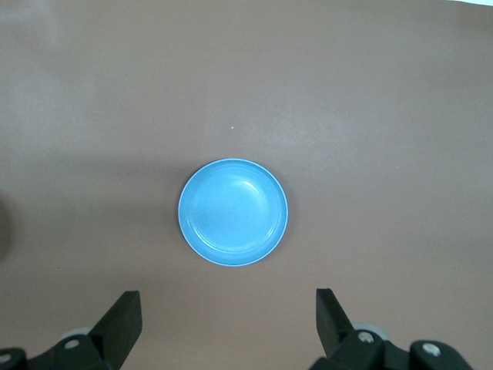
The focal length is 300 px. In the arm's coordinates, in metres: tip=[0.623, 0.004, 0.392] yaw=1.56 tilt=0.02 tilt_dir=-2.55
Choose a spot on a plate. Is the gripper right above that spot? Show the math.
Plate: pixel (233, 203)
Spot straight below the gripper: (242, 197)
Offset right in the image ≈ -0.017 m
Offset up in the image ≈ -0.011 m
Image right, in the arm's axes = (cos(yaw), sin(yaw)) = (cos(1.56), sin(1.56)) = (0.011, 1.000)
Image up, in the arm's axes = (-sin(yaw), cos(yaw)) = (-1.000, 0.011)
Move = offset right × image right + offset up × image up = -0.017 × (0.011, 1.000) + (-0.011) × (-1.000, 0.011) = (0.011, -0.017) m
Goal = tip + move = (0.623, 0.004) + (0.011, -0.017) = (0.634, -0.013) m
Distance to move = √(0.011² + (-0.017)²) = 0.02025 m
Lined up (within 0.02 m)? 0.02025 ≥ 0.02, so no
